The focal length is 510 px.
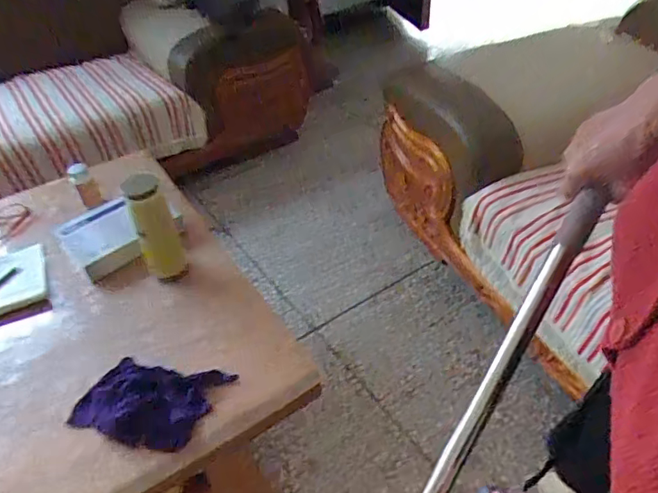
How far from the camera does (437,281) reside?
1.669m

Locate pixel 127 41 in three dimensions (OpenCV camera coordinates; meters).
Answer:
(-0.865, -0.878, 2.179)

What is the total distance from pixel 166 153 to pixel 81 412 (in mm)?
1591

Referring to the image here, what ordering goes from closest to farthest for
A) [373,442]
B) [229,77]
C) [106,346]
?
[106,346]
[373,442]
[229,77]

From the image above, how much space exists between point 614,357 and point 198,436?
24.57 inches

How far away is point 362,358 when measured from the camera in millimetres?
1448

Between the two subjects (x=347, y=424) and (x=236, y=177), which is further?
(x=236, y=177)

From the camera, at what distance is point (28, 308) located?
0.997 meters

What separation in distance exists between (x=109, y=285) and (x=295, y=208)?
1131 millimetres

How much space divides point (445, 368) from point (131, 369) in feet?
2.917

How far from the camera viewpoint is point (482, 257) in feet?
4.443

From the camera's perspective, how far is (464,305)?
5.158ft

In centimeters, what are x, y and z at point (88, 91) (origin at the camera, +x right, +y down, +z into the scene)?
(-88.2, -56.8, 186.5)

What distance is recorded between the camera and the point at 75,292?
3.314 ft

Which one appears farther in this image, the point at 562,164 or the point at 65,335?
the point at 562,164

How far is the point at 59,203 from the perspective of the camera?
4.356 feet

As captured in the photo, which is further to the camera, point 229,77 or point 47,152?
point 229,77

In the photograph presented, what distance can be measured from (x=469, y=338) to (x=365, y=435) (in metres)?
0.431

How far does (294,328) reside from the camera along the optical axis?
1.527m

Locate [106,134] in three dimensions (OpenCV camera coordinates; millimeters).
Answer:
(-813, -408, 1853)

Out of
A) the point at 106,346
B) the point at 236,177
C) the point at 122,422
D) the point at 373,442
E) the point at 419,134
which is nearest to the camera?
the point at 122,422

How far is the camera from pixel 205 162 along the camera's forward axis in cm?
230.0

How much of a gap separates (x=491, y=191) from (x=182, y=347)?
0.858 meters
